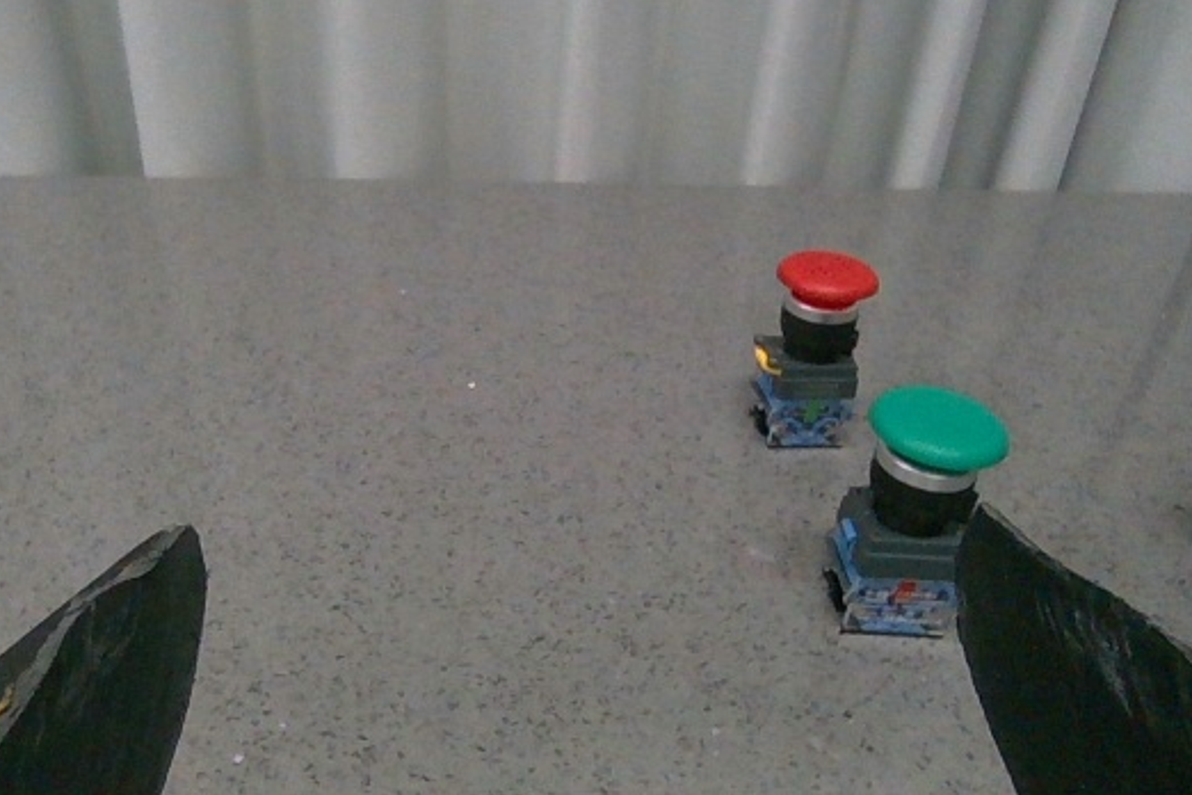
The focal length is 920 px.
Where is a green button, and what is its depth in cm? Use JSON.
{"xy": [935, 428], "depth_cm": 26.2}
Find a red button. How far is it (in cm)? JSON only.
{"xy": [825, 279], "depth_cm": 35.0}
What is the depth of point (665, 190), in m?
0.66
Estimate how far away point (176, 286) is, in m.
0.51
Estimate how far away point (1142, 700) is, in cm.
7.4
